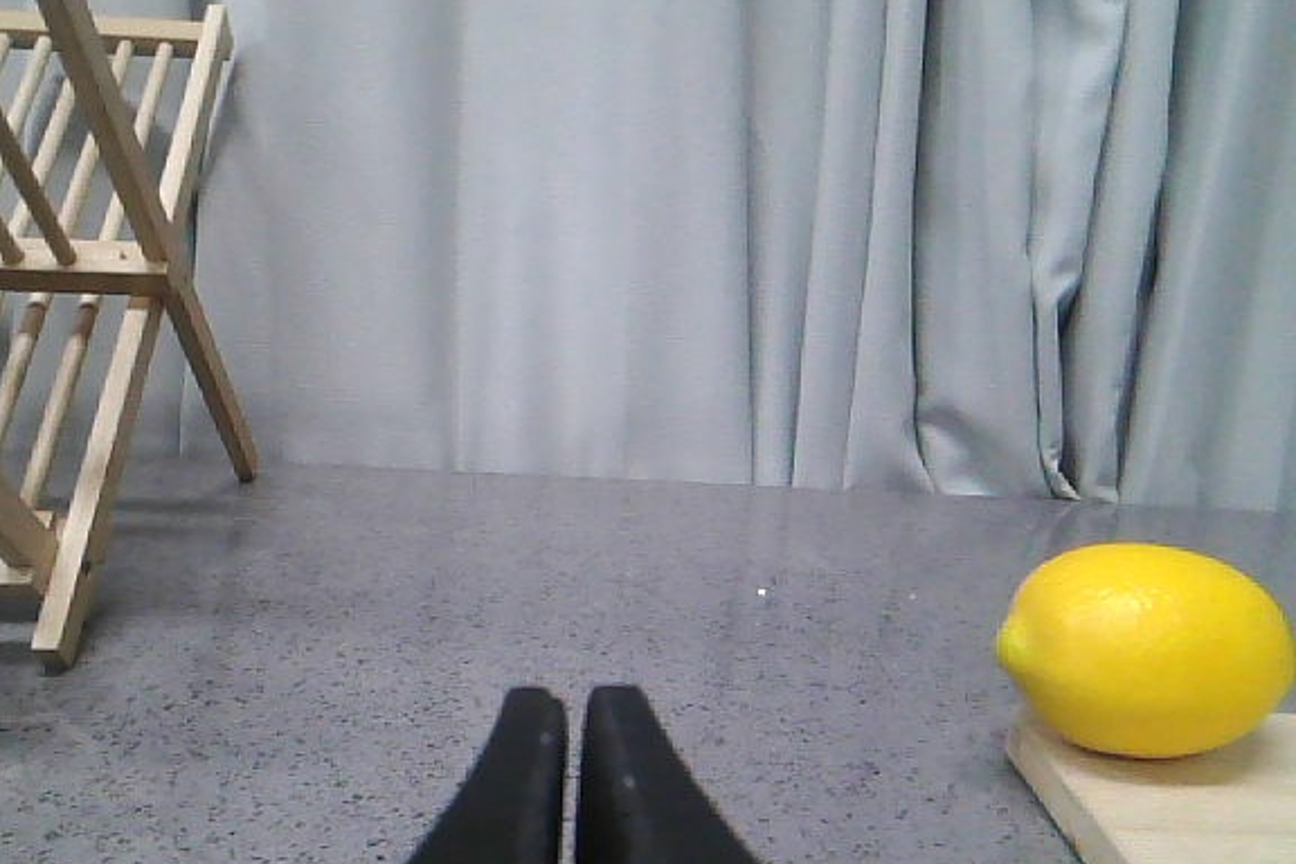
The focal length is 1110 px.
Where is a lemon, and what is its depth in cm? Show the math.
Pixel: (1148, 651)
Edges: (1131, 753), (1161, 544)
Size in pixels = sqrt((1161 - 1131)**2 + (753 - 544)**2) = 211 px
True size ~ 6.5 cm
Distance = focal length * true size / size in pixels = 1110 * 6.5 / 211 = 34.2 cm
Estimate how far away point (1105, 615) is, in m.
0.323
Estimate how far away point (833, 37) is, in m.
0.647
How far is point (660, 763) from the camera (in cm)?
9.6
